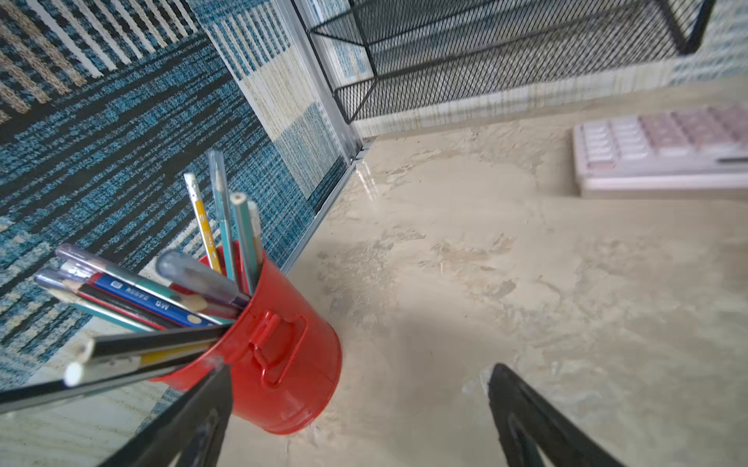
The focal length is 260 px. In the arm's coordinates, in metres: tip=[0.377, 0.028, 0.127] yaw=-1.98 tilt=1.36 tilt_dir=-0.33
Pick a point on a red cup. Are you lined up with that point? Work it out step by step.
Red cup: at (283, 364)
Going straight down, the gripper lands at: (426, 451)
Error right in the image ≈ -0.075 m
Error up in the image ≈ 0.037 m
Image right, in the arm's axes = (cos(yaw), sin(yaw)) = (cos(-1.98), sin(-1.98)) = (-0.398, -0.917)
Image up, in the arm's axes = (-sin(yaw), cos(yaw)) = (0.917, -0.398)
Move = error right * image right + error up * image up = -0.075 * (-0.398, -0.917) + 0.037 * (0.917, -0.398) = (0.064, 0.054) m
Target = tip + move = (0.377, 0.028) + (0.064, 0.054) = (0.441, 0.082) m
Length of the move = sqrt(0.064^2 + 0.054^2) = 0.084 m
Lined up (within 0.02 m)? 0.084 >= 0.02, so no
